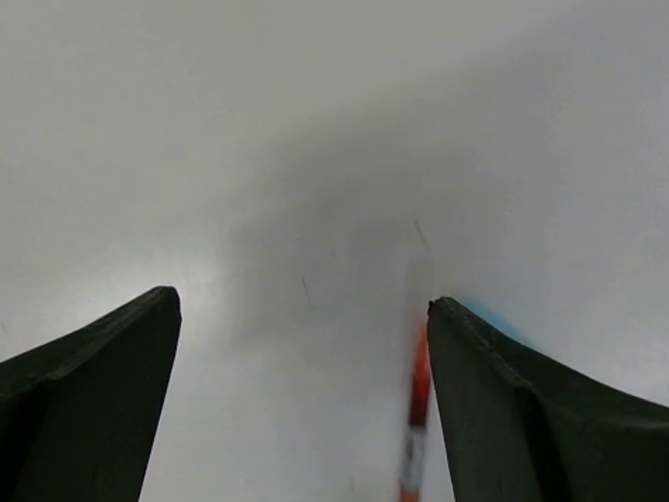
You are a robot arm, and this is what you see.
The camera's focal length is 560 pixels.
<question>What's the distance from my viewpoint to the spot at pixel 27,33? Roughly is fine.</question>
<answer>~10 inches</answer>
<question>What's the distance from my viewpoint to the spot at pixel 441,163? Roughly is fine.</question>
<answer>~11 inches</answer>
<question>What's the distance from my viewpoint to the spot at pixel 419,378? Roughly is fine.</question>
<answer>~11 inches</answer>
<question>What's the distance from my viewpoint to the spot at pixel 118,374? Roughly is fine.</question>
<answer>~4 inches</answer>
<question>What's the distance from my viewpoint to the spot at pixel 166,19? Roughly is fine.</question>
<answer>~11 inches</answer>
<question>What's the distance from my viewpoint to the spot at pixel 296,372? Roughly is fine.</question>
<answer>~11 inches</answer>
